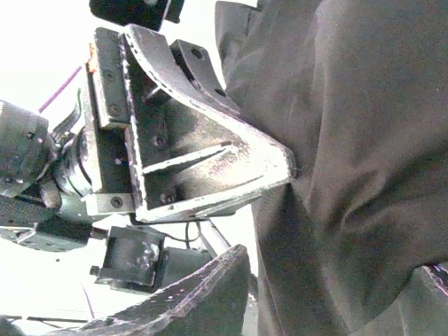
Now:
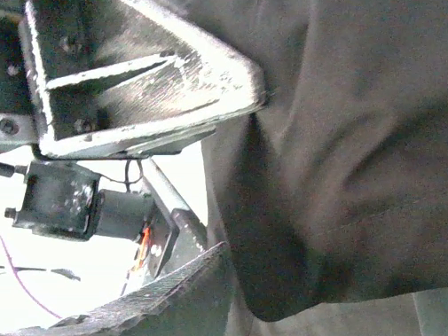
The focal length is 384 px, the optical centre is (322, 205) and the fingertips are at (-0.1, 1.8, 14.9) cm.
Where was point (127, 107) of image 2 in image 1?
[197, 183]
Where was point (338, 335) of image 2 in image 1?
out of view
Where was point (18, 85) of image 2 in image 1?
[123, 172]
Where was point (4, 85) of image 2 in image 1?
[114, 173]
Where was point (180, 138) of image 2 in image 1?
[235, 203]
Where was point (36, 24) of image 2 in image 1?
[137, 129]
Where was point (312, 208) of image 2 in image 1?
[334, 251]
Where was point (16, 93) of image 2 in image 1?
[121, 178]
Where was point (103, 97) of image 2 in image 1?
[180, 176]
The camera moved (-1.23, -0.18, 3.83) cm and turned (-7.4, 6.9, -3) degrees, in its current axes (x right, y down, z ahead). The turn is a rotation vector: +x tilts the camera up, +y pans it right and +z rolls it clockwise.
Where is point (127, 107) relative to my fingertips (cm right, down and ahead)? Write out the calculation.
Same point in image 1: (197, 183)
Lens distortion: small
Corrected for the turn = (197, 183) rotated by (7.4, -6.9, 3) degrees = (143, 122)
Shift in x = 143 - 127 = 16 px
Pixels from centre = 143 - 322 = -179 px
Depth = (focal length · move right - pixels from centre · move ahead) / shift = (384 · (-1.23) - (-179) · 3.83) / 16 = (-472.32 - (-685.57)) / 16 = 213.25 / 16 = 13.3 cm
Right of the camera = (x - centre x) · depth / focal length = (127 - 322) · 13.3 / 384 = -6.8 cm
Down from the camera = (y - centre y) · depth / focal length = (107 - 205) · 13.3 / 384 = -3.4 cm
From the fingertips = (right, down, depth) - fingertips = (-6.8, -3.4, 13.3) - (-0.1, 1.8, 14.9) = (-6.7, -5.2, -1.6) cm
Between the fingers? no
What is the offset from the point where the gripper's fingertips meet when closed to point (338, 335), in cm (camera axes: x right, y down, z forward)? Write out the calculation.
Same point in image 1: out of view, so can't triangulate
Depth ≈ 23.2 cm
Right of the camera = (x - centre x) · depth / focal length = (338 - 322) · 23.2 / 384 = 1.0 cm
Down from the camera = (y - centre y) · depth / focal length = (335 - 205) · 23.2 / 384 = 7.9 cm
From the fingertips = (right, down, depth) - fingertips = (1.0, 7.9, 23.2) - (-0.1, 1.8, 14.9) = (1.1, 6.1, 8.3) cm
Between the fingers? no
